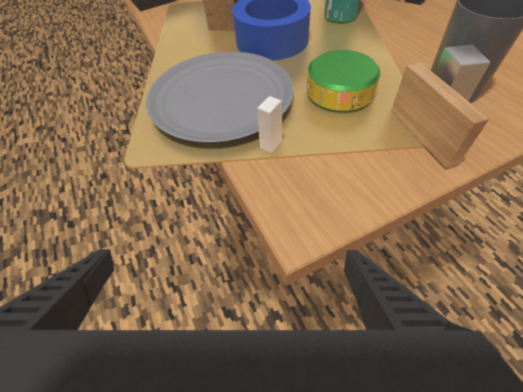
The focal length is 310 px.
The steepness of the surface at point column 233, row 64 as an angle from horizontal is 17°.
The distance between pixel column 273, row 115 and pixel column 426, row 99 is 6.1in.
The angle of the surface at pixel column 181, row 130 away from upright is 69°.
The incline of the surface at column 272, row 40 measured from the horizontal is 90°.
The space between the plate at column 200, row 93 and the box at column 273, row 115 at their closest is 0.2in.
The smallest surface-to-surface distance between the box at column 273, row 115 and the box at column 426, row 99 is 5.5in.
